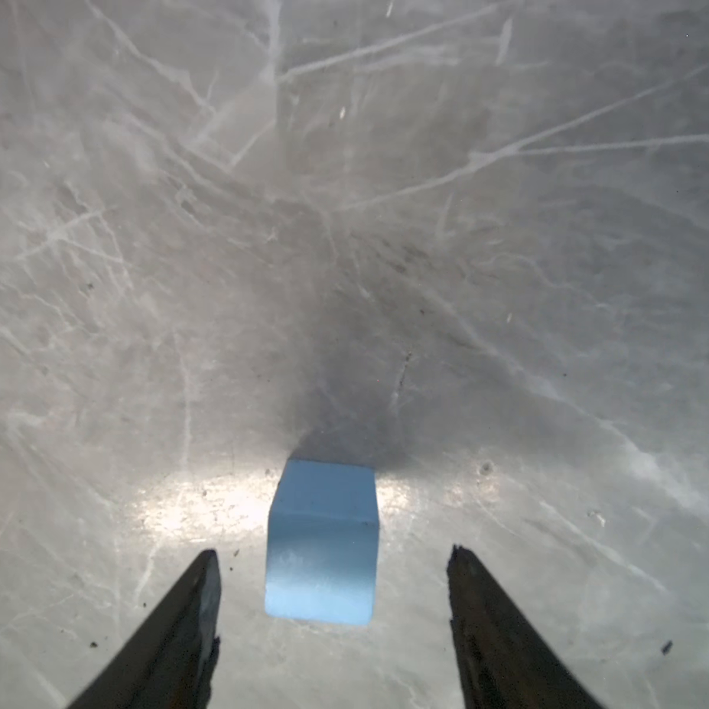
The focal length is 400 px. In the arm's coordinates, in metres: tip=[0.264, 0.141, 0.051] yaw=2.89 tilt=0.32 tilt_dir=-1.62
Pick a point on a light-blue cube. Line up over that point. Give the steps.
Light-blue cube: at (325, 539)
Spot straight below the gripper: (333, 544)
Gap right in the image ≈ -0.002 m
Gap up in the image ≈ 0.000 m
Image right, in the arm's axes = (cos(yaw), sin(yaw)) = (cos(2.89), sin(2.89)) = (-0.969, 0.249)
Image up, in the arm's axes = (-sin(yaw), cos(yaw)) = (-0.249, -0.969)
Move = gap right × image right + gap up × image up = -0.002 × (-0.969, 0.249) + 0.000 × (-0.249, -0.969) = (0.002, 0.000) m
Target = tip + move = (0.264, 0.141) + (0.002, 0.000) = (0.266, 0.141) m
Distance to move = √(0.002² + 0.000²) = 0.002 m
Lined up before moving (within 0.02 m)? 0.002 < 0.02, so yes
